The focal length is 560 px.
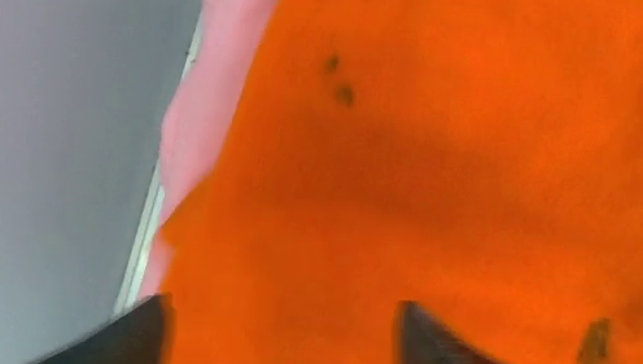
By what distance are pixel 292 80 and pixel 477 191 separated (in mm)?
81

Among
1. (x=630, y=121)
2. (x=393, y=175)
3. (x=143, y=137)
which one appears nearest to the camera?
(x=630, y=121)

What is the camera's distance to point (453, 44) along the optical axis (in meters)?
0.205

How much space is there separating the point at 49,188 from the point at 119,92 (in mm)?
59

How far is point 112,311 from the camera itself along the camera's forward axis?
1.183ft

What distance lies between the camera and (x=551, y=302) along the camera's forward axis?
0.629 ft

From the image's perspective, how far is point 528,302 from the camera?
19.4 cm

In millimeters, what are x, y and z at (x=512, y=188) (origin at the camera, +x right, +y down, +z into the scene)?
(67, 2, 195)

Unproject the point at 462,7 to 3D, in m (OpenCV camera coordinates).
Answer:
(0.050, -0.062, 0.203)

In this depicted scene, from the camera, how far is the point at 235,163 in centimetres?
22.2

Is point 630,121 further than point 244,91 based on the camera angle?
No

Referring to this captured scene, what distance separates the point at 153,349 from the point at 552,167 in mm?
141

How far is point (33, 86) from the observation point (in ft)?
0.736

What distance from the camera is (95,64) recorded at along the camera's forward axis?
256 mm

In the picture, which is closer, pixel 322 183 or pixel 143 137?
pixel 322 183

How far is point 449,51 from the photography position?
20.5cm

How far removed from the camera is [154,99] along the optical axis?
0.316 metres

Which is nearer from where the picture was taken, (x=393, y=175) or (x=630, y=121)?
(x=630, y=121)

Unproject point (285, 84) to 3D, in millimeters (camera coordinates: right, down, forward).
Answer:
(-14, -37, 217)

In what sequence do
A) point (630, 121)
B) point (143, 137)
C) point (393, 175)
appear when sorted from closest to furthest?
point (630, 121) < point (393, 175) < point (143, 137)

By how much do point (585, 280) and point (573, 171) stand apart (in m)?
0.037
